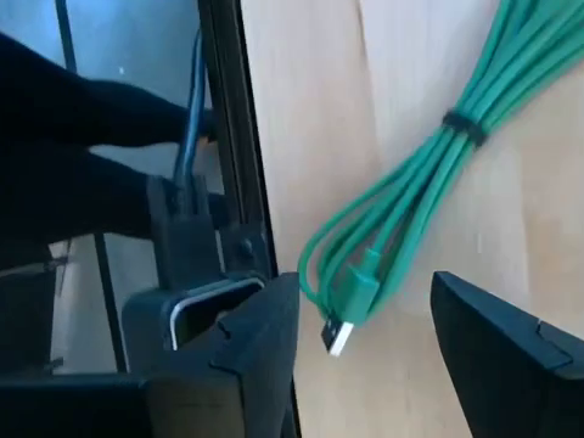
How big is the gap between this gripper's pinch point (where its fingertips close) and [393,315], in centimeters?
3.6

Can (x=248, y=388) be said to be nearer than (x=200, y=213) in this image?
Yes

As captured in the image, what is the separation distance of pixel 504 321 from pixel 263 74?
0.13m

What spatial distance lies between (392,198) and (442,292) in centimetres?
3.9

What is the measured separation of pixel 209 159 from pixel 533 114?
11.9 cm

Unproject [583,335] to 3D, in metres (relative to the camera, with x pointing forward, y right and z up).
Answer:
(0.104, 0.083, -0.033)

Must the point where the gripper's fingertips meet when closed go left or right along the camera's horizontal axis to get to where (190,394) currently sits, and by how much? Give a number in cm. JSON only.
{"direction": "left", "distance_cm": 3.3}

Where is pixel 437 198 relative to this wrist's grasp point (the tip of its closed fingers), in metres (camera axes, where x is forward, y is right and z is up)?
(0.010, 0.023, 0.025)

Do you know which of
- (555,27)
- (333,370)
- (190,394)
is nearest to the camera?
(190,394)

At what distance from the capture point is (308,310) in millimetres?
157

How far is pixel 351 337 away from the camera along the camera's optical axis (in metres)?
0.15

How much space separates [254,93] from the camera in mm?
162

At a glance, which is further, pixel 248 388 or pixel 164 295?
pixel 164 295

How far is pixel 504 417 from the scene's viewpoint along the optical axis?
0.07 m

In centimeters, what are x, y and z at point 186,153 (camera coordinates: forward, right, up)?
(16.3, -4.1, 2.6)

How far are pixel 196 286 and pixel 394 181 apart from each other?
76 mm

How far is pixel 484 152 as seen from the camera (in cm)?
11.4

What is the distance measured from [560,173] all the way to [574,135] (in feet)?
0.04

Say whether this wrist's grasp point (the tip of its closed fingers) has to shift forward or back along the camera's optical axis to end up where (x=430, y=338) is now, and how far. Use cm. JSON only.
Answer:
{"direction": "forward", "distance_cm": 2.3}

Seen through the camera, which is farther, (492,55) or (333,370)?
(333,370)

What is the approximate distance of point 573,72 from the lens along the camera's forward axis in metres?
0.10

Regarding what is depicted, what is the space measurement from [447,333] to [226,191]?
10.5 cm

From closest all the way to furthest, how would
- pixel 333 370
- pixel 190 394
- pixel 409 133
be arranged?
pixel 190 394 → pixel 409 133 → pixel 333 370

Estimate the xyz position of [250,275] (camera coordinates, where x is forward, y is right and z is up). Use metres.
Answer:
(0.154, -0.016, -0.022)

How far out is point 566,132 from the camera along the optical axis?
0.333 ft

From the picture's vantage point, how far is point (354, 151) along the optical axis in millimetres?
139

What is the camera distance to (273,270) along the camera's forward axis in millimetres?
164
